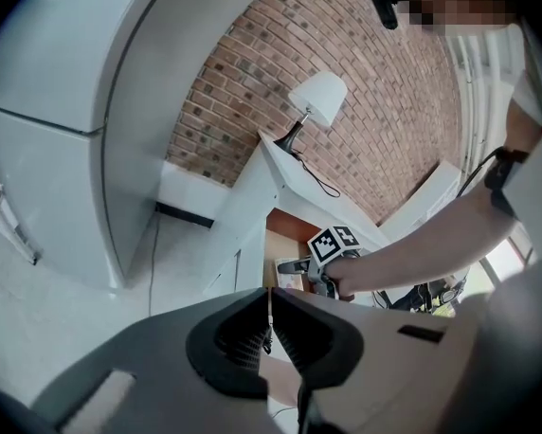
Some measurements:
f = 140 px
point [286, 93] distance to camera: 23.9 inches.
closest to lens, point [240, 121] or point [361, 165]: Point [240, 121].
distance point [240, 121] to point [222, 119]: 3.7 inches.
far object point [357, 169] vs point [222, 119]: Point [357, 169].
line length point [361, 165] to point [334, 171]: 10.6 inches.
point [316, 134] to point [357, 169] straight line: 20.5 inches.
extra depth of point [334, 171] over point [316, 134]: 8.8 inches.
